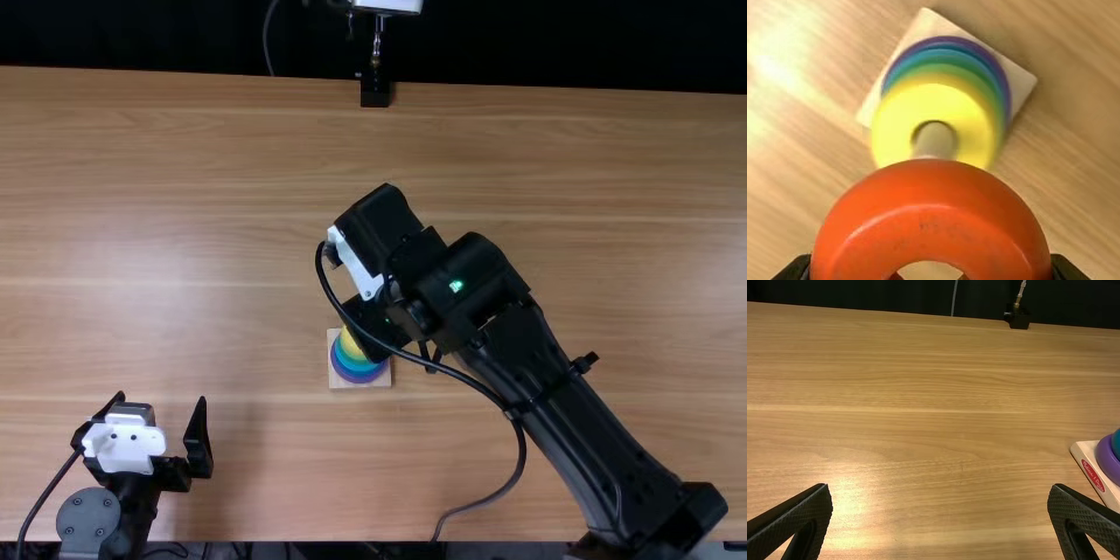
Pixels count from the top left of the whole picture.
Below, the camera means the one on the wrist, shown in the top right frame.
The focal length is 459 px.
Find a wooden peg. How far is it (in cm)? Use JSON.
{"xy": [933, 140], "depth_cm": 15.9}
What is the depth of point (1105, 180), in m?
0.308
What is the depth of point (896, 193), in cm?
8.3
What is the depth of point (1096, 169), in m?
0.308
